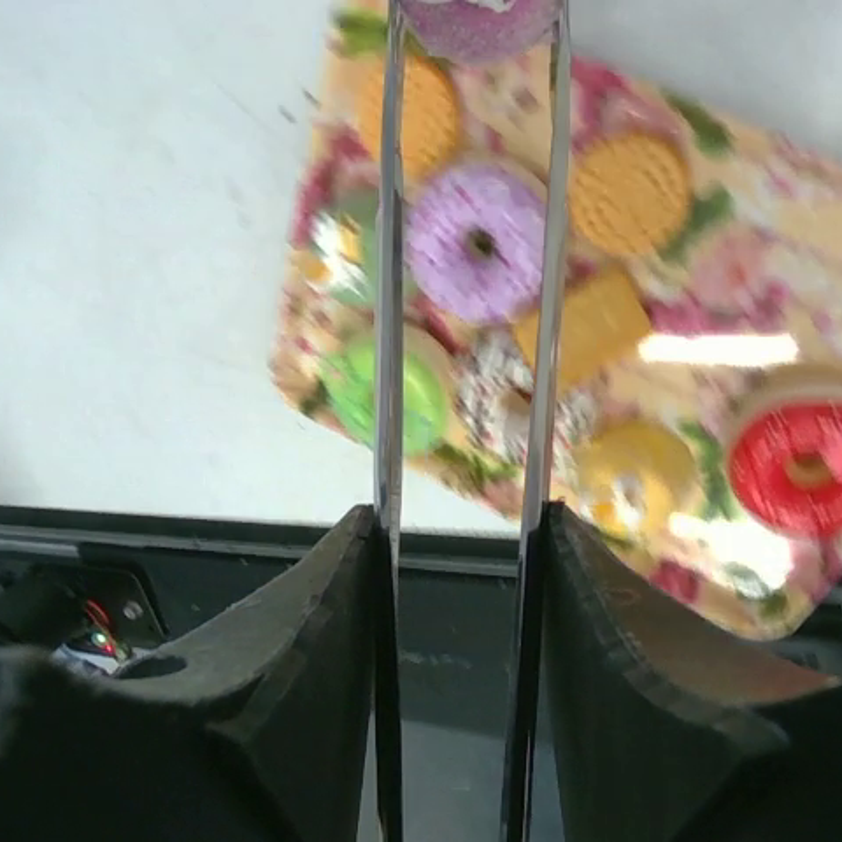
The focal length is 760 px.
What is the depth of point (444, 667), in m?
0.495
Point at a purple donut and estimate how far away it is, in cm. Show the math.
Pixel: (474, 223)
Opposite edges: (469, 321), (478, 162)
Size in the image = sqrt((478 - 469)**2 + (321 - 162)**2) = 159 px
True size ~ 6.5 cm
Depth = focal length * true size / size in the image = 760 * 6.5 / 159 = 31.1 cm
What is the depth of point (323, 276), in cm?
34.0
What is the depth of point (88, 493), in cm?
54.7
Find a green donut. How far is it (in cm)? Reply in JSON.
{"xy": [349, 363], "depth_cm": 36.3}
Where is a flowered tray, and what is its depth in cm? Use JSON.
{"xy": [820, 288], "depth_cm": 30.0}
